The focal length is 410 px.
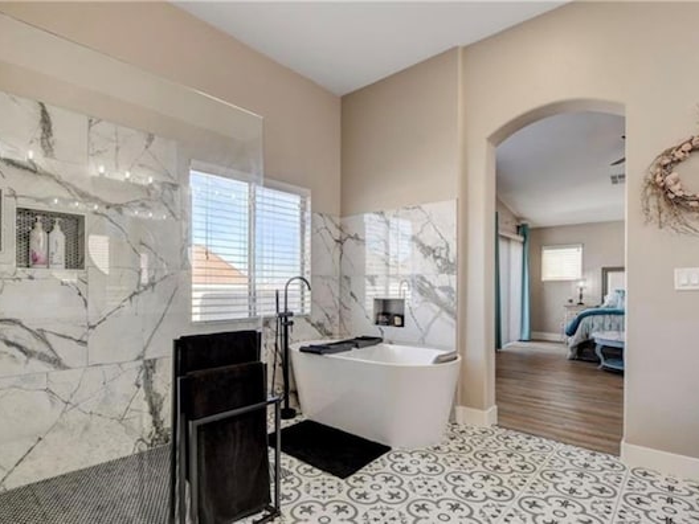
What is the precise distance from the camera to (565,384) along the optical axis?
15.9 ft

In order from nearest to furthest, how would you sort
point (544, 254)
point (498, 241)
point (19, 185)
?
point (19, 185) → point (498, 241) → point (544, 254)

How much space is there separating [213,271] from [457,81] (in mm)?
2514

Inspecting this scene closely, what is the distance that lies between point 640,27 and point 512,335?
21.4 feet

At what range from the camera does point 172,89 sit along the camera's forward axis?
2486 mm

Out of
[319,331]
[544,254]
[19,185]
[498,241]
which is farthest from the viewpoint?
[544,254]

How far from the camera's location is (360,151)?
413 cm

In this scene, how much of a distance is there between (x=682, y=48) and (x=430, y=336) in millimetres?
2516

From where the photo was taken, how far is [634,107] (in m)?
2.67

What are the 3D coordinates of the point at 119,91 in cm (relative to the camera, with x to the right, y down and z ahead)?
(-134, -99, 234)

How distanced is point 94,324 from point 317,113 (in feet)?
9.10

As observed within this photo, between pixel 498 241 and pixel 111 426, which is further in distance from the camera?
pixel 498 241

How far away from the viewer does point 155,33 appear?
9.11 ft

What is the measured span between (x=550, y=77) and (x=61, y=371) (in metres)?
3.64

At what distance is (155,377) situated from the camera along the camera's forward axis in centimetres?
227

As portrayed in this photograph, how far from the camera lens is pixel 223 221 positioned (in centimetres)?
276

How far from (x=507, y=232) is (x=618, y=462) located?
6020 mm

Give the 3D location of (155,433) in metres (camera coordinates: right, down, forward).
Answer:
(-1.05, 0.93, 2.18)

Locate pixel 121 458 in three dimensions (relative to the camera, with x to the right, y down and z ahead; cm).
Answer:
(-121, 104, 212)

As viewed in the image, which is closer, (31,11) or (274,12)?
(31,11)

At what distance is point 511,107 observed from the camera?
10.6 feet

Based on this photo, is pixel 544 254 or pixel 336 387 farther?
pixel 544 254

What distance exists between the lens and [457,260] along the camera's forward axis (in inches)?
135
